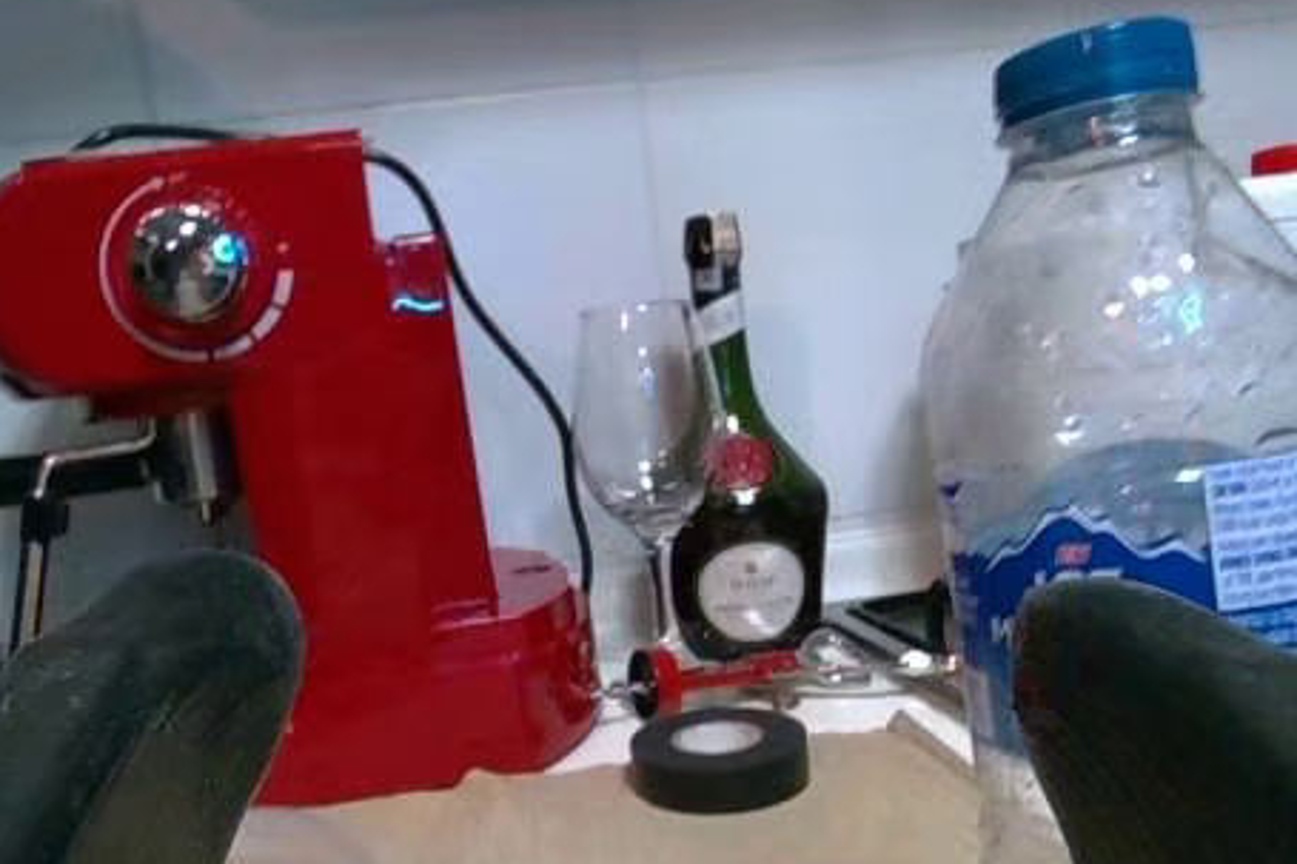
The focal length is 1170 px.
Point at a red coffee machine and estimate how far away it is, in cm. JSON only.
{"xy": [212, 292], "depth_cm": 46.8}
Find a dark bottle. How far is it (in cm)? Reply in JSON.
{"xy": [751, 546], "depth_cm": 60.2}
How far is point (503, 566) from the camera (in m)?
0.620
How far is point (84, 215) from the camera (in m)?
0.457
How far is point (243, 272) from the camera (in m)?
0.470
